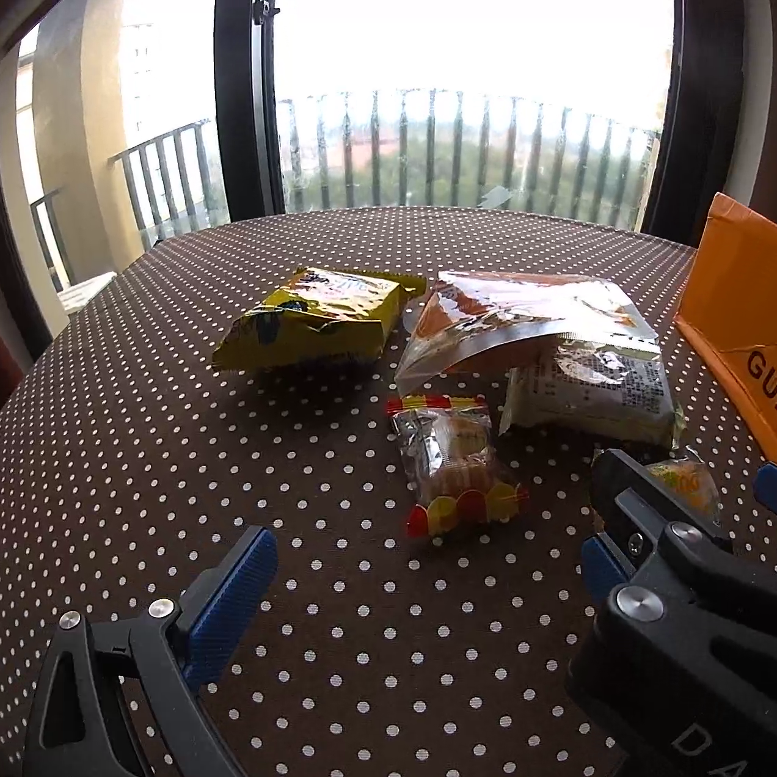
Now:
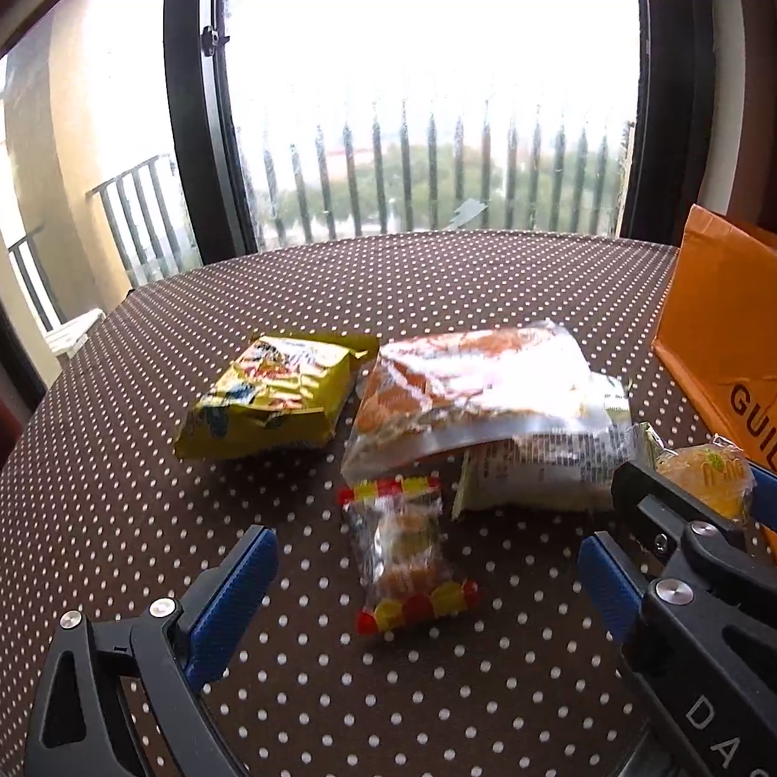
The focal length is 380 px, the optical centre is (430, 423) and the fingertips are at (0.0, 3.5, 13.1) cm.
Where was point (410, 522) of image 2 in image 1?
[464, 425]
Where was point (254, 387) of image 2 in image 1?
[306, 302]
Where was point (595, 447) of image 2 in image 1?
[634, 378]
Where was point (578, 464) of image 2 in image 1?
[620, 389]
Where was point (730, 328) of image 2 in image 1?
[746, 300]
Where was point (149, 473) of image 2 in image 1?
[178, 387]
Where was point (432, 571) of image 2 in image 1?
[489, 470]
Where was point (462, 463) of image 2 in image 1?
[508, 387]
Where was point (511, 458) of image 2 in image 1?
[559, 378]
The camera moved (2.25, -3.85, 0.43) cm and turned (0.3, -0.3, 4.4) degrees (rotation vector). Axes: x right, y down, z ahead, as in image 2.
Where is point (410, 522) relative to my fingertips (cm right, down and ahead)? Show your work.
Match in image 1: (464, 425)
Lens distortion: small
With the camera's turn undone = (464, 425) rotated by (-0.3, 0.3, -4.4) degrees = (466, 424)
Parallax in y = 424 − 522 = -98 px
Pixels from centre = 424 − 423 = 1 px
Depth = (focal length × move down − pixels from centre × move ahead) ÷ parallax = (380 × (-3.85) − 1 × 0.43) ÷ (-98) = (-1463 − 0.43) ÷ (-98) = -1463.43 ÷ (-98) = 14.9 cm
Right of the camera = (x − centre x) × depth ÷ focal length = (410 − 430) × 14.9 ÷ 380 = -0.8 cm
Down from the camera = (y − centre y) × depth ÷ focal length = (522 − 423) × 14.9 ÷ 380 = 3.9 cm
From the fingertips = (right, down, depth) − fingertips = (-0.8, 3.9, 14.9) − (0.0, 3.5, 13.1) = (-0.8, 0.4, 1.8) cm
Would the fingertips close on that exact spot? no
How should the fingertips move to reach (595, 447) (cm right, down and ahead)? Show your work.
Match in image 1: (634, 378)
Lens distortion: too large to triangulate
Depth by eye ≈ 15.0 cm
Right of the camera ≈ 7.0 cm
Down from the camera ≈ 1.0 cm
From the fingertips = (right, down, depth) − fingertips = (7.0, 1.0, 15.0) − (0.0, 3.5, 13.1) = (7.0, -2.5, 1.9) cm
Would the fingertips close on that exact spot? no
